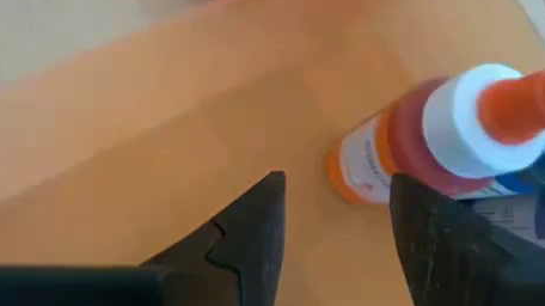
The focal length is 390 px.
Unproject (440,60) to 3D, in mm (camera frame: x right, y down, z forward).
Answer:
(92, -51, 202)

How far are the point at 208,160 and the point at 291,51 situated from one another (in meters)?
0.066

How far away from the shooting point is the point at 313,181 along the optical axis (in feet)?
0.592

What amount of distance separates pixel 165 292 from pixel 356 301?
0.497 feet

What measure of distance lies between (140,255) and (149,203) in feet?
0.069

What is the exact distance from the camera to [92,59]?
0.585 feet

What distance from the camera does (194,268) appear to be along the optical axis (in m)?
0.062

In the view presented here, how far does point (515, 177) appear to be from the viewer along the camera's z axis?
116 mm

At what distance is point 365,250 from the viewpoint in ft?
0.579

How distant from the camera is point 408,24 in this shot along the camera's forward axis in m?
0.205

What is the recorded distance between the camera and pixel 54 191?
16.6 centimetres

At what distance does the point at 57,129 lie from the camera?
17.0cm

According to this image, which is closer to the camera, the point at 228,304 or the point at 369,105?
the point at 228,304

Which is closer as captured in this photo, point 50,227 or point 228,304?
point 228,304

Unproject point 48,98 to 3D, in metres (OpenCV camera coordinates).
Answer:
(-0.095, -0.023, 0.172)

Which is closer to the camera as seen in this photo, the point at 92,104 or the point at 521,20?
the point at 92,104

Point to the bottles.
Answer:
(483,145)
